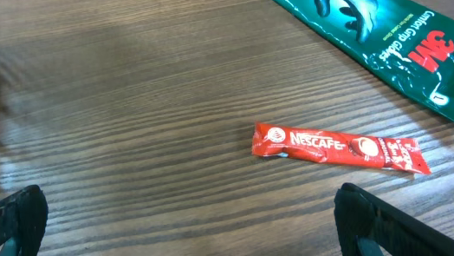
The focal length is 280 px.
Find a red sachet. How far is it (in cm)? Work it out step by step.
Location: (315, 146)
Endpoints: (253, 138), (422, 157)
Size in the image = sqrt((422 - 253)**2 + (157 - 138)**2) = 170 px
Physical size ~ 15.0 cm
Distance = focal length * physical size / size in the image = 280 * 15.0 / 170 = 24.7 cm
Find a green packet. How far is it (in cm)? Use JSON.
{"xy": [404, 40], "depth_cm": 30.1}
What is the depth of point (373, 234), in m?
0.07
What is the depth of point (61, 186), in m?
0.23
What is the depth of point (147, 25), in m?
0.32
